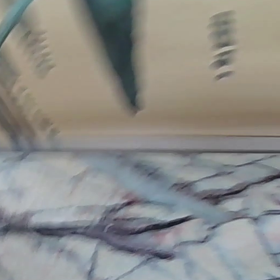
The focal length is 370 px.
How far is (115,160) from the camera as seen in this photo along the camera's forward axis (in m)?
0.43

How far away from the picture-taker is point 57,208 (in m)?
0.41

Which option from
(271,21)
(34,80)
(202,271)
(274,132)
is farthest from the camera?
(274,132)

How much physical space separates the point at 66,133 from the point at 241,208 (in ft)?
0.80

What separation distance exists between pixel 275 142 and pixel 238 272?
0.16m

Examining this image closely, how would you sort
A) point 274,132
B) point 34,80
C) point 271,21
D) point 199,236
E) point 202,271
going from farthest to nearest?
point 274,132, point 34,80, point 199,236, point 202,271, point 271,21

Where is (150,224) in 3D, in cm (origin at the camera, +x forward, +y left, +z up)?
(37.9, -1.2, -8.8)

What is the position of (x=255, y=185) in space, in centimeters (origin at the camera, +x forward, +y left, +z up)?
(38.8, -13.1, -4.8)

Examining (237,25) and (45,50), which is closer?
(237,25)

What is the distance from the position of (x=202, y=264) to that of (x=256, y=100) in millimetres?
185

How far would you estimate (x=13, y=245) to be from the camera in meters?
0.38

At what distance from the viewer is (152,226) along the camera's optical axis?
1.239ft

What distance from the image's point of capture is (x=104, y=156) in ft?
1.45

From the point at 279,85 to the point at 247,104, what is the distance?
0.150 ft

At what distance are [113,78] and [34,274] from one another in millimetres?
226

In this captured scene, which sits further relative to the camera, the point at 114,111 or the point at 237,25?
the point at 114,111

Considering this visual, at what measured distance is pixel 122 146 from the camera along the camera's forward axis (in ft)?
1.48

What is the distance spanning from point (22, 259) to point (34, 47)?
23.0 cm

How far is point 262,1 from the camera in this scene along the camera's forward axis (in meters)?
0.29

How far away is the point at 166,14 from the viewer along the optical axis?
31.8 centimetres

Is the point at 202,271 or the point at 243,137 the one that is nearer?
the point at 202,271

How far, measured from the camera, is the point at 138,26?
1.089 feet

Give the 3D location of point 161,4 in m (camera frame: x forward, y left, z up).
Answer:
(0.310, -0.023, 0.120)
